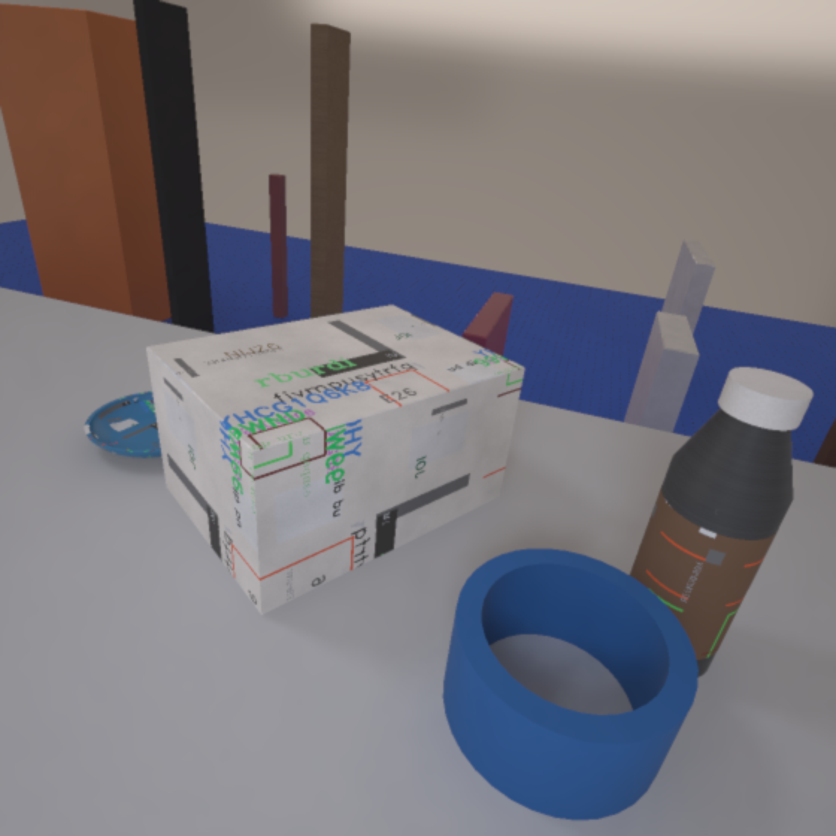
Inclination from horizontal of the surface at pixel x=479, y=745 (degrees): 90°
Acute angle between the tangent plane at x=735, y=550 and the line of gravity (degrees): 0°
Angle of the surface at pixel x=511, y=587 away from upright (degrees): 0°
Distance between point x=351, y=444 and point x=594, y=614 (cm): 14cm
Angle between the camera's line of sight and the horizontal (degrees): 29°
